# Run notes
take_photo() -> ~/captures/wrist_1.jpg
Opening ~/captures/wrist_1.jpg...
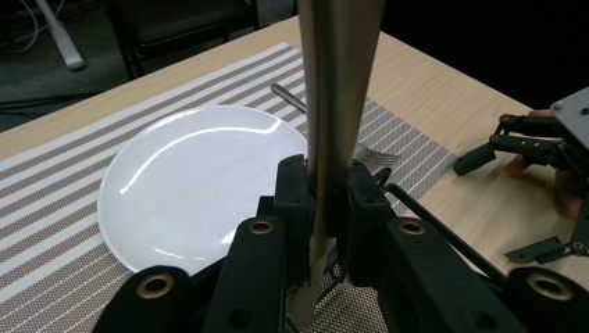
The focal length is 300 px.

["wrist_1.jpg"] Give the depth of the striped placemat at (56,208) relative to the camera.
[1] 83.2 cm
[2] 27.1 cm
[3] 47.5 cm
[2] 27.1 cm
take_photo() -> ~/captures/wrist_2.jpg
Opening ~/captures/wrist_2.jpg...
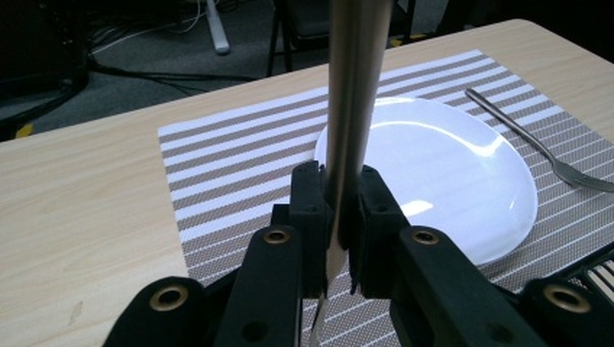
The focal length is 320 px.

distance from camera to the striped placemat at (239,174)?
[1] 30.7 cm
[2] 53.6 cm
[1] 30.7 cm
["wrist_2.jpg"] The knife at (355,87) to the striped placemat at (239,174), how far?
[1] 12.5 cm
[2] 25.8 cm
[2] 25.8 cm
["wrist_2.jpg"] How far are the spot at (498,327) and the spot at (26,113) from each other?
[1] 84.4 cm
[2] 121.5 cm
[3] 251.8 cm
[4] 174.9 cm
[4] 174.9 cm
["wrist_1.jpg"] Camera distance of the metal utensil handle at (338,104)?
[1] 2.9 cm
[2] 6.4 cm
[2] 6.4 cm
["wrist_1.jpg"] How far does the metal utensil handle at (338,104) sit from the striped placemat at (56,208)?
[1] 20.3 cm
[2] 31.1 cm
[2] 31.1 cm
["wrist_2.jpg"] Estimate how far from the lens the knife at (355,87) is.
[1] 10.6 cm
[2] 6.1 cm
[2] 6.1 cm
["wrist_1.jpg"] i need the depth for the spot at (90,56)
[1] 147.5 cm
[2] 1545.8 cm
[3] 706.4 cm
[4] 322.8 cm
[1] 147.5 cm
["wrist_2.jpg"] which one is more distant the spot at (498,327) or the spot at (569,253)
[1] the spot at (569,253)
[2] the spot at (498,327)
[1] the spot at (569,253)
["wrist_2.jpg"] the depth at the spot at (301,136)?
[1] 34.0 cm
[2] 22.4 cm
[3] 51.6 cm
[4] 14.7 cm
[1] 34.0 cm
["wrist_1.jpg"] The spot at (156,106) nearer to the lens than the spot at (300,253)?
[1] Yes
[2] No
[2] No
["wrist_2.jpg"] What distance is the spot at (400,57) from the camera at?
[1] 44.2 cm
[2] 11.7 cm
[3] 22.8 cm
[1] 44.2 cm
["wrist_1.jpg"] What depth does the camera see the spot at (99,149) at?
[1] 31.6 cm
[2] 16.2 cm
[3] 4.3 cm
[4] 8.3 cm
[1] 31.6 cm
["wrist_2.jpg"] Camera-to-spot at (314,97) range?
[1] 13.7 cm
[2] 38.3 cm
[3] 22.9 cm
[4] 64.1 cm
[2] 38.3 cm
